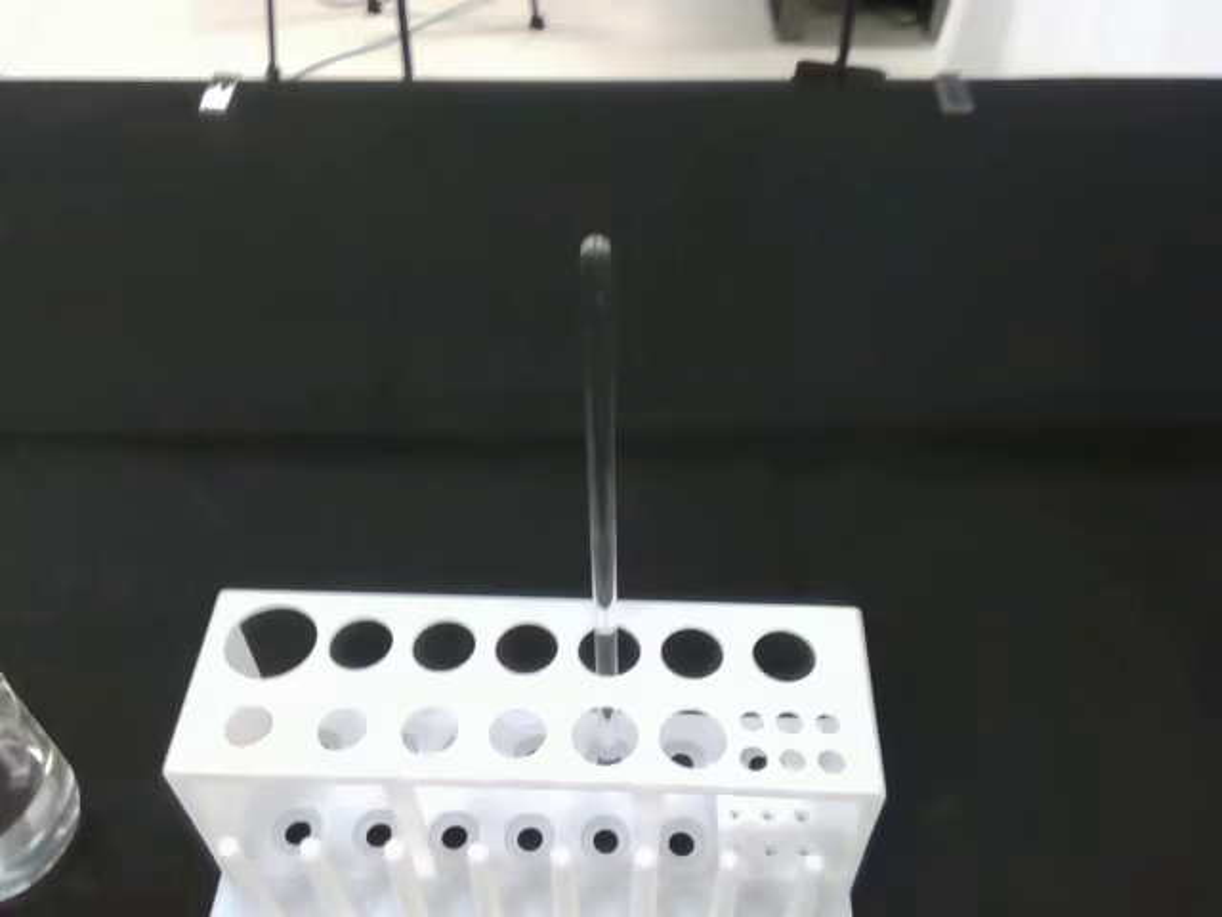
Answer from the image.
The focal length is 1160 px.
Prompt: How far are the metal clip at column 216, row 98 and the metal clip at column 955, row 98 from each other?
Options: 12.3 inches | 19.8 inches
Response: 19.8 inches

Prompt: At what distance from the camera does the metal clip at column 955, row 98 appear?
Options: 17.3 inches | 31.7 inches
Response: 31.7 inches

